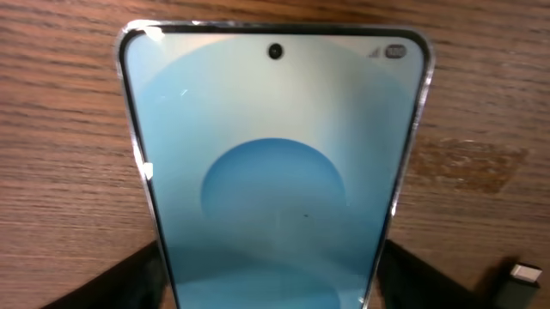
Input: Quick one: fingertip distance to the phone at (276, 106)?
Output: about 2.1 inches
